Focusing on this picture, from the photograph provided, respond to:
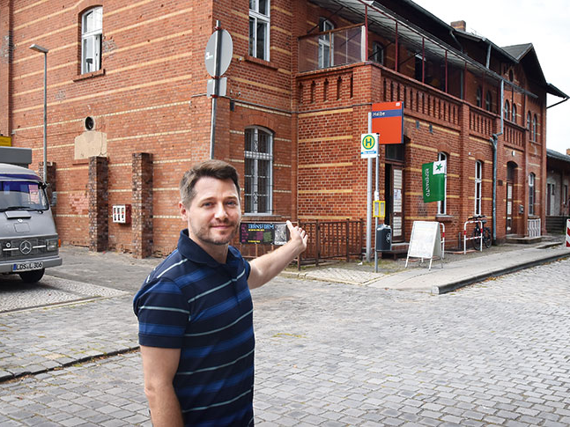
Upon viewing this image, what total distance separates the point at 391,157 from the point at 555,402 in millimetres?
11676

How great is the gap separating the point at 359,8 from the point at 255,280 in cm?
1450

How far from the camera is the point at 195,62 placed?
1348 centimetres

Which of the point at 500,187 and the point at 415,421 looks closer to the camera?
the point at 415,421

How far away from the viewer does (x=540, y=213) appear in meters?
29.0

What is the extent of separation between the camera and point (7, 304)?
8.37 meters

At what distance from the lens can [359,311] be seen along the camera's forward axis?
8.27 metres

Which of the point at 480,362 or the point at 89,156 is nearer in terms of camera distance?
the point at 480,362

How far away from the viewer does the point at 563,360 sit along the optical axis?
18.6 feet

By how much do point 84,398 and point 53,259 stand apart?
5998mm

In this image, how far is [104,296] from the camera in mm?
9127

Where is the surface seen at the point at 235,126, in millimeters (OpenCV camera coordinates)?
(-1219, -2163, 13673)

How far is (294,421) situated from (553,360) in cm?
321

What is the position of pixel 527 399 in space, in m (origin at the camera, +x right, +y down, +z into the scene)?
(2.02, 1.55, 4.50)

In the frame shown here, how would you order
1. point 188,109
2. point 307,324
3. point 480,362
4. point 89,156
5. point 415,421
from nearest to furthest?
point 415,421 → point 480,362 → point 307,324 → point 188,109 → point 89,156

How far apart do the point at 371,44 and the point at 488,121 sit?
6.62m

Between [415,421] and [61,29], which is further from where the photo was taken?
[61,29]

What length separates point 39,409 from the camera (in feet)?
14.2

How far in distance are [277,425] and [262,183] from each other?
11148 mm

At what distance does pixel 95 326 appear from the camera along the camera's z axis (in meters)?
7.08

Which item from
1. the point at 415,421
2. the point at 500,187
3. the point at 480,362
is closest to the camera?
the point at 415,421

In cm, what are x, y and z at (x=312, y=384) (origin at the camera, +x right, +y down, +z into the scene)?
(24, 152, 488)

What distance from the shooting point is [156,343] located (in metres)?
1.85
